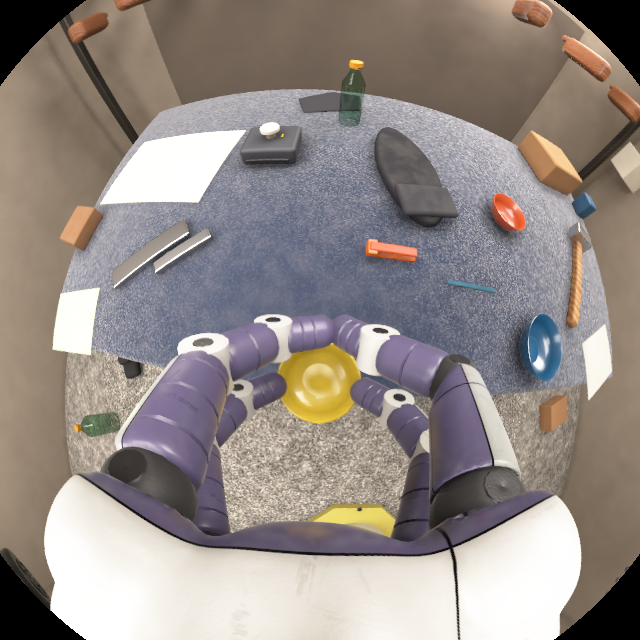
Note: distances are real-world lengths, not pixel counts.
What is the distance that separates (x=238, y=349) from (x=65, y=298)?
715mm

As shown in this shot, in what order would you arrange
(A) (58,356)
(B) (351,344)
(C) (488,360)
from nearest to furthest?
(B) (351,344) < (C) (488,360) < (A) (58,356)

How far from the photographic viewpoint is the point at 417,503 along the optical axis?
3.41 inches

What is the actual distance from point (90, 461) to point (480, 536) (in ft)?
6.789

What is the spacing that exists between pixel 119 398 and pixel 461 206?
1775mm

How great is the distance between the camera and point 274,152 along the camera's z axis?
42.4cm

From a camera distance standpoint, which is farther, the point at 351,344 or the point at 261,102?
the point at 261,102

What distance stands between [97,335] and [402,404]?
604mm

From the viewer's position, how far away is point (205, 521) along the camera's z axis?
70mm

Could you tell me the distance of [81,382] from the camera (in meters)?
1.006

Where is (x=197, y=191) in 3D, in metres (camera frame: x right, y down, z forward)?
(-0.281, -0.295, 0.444)

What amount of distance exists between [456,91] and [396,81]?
354 millimetres

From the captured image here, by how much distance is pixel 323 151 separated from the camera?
0.477 meters

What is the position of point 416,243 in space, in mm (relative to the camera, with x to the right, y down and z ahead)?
(189, -150, 426)

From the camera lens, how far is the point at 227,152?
473 millimetres

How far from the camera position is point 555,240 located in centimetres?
45.7

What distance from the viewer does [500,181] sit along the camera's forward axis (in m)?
0.490

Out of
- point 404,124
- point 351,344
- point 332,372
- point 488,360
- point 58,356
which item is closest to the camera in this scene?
point 351,344

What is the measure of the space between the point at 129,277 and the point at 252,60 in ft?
4.412

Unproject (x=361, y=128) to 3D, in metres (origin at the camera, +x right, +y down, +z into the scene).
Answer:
(0.115, -0.529, 0.505)

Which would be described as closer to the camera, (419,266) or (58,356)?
(419,266)

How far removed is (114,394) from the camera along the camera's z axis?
1.009 metres

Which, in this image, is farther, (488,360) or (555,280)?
(555,280)
